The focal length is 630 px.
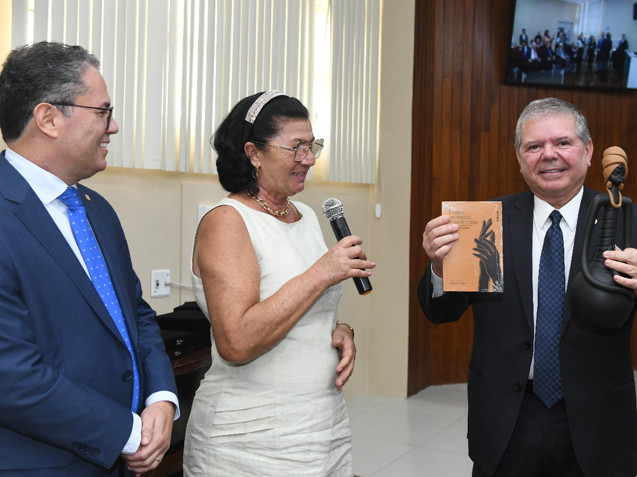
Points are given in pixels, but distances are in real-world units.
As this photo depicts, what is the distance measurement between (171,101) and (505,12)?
3.81 metres

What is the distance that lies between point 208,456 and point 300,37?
11.5ft

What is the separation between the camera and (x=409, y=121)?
5.39m

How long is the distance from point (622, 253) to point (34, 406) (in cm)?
135

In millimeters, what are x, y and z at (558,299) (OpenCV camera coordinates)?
(695, 177, 1797)

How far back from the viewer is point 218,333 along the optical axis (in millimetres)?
1660

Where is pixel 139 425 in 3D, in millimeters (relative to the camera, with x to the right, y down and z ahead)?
(-408, 427, 1446)

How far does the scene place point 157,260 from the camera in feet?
11.3

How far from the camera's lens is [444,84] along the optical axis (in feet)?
18.7

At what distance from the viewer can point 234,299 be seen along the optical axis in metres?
1.63

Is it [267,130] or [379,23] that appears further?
[379,23]

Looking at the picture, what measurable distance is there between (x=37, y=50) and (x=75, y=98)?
0.13 m

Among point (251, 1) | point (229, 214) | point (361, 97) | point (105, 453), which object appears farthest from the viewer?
point (361, 97)

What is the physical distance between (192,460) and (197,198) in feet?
7.10

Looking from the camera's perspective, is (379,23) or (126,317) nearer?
(126,317)

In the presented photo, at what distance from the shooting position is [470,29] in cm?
580

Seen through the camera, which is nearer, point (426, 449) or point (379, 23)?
point (426, 449)

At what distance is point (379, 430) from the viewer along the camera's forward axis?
4.62 meters

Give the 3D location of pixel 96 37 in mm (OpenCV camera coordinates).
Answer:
(-1048, -949, 3005)

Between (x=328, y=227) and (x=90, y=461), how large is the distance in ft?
11.9

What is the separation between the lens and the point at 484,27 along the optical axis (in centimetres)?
585

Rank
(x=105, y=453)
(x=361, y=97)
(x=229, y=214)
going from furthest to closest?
1. (x=361, y=97)
2. (x=229, y=214)
3. (x=105, y=453)

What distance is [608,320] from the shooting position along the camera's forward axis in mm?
1511
